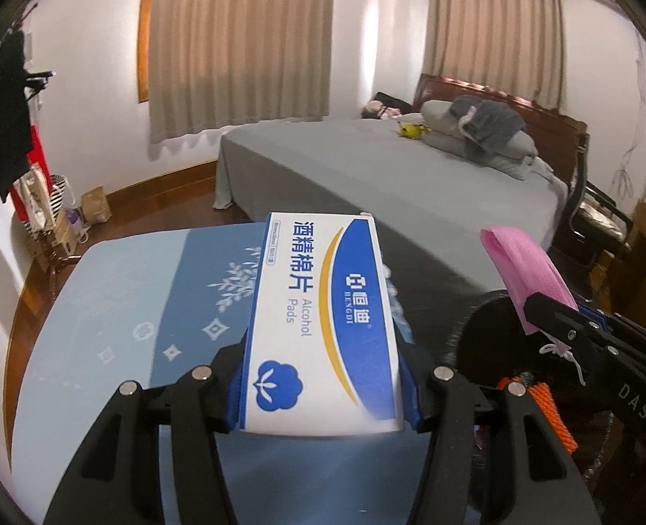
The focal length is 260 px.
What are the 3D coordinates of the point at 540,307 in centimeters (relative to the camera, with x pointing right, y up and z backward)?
(12.4, -2.6, -10.9)

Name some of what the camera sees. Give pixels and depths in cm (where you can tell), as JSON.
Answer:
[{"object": "blue tablecloth", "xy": [121, 313], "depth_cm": 28.6}, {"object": "pink face mask", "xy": [522, 275], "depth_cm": 12.4}, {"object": "dark chair", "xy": [594, 211]}]

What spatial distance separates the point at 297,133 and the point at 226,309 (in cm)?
128.2

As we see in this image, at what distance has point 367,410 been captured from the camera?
74 mm

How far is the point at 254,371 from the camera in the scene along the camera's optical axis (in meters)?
0.08

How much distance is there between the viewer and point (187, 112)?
4.969ft

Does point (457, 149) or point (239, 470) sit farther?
point (457, 149)

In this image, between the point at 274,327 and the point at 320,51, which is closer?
the point at 274,327

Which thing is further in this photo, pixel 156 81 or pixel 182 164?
pixel 182 164

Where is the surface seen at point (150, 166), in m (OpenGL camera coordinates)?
(-1.340, 0.739, -1.608)

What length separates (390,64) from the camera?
235.4 cm

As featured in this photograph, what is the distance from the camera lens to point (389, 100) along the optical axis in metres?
2.44

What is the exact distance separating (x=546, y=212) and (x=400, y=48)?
8.597 feet

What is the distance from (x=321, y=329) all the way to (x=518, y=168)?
5.150ft

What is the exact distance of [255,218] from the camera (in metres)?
1.38

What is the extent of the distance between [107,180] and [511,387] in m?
2.27

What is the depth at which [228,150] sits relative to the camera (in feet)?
4.66

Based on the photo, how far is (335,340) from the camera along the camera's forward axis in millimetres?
89
